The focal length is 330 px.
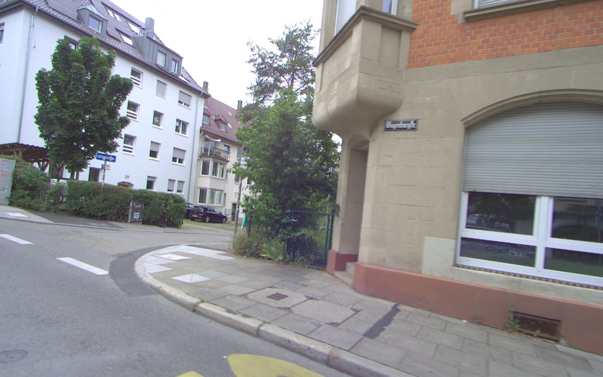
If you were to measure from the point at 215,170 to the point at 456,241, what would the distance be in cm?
3531

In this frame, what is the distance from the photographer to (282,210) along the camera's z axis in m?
8.30

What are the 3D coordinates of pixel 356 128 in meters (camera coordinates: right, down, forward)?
(1.05, -1.11, 6.47)

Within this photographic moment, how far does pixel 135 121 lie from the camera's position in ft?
94.0

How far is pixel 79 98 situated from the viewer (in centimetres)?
1446

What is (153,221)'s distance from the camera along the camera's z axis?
16.6m

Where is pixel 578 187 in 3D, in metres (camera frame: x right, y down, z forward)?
(3.86, 0.00, 4.71)

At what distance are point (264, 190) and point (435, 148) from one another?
478 cm

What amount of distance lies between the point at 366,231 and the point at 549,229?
2669 mm

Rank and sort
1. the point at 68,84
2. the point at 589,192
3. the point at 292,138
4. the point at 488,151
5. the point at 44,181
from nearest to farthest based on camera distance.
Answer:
the point at 589,192 < the point at 488,151 < the point at 292,138 < the point at 44,181 < the point at 68,84

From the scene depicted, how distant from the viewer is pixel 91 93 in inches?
611

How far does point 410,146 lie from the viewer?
566cm

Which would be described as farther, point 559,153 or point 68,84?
point 68,84

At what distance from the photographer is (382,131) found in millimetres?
5925

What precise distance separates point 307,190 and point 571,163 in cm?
494

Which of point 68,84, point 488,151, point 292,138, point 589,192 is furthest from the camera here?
point 68,84

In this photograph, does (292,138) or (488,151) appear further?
(292,138)

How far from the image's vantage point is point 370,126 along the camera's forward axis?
6122mm

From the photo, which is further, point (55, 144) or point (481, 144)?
point (55, 144)

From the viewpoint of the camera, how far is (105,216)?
14.8 metres

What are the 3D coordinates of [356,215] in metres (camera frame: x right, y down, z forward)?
(1.17, 0.57, 7.14)

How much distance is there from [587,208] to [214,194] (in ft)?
119

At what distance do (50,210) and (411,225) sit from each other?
47.6 feet
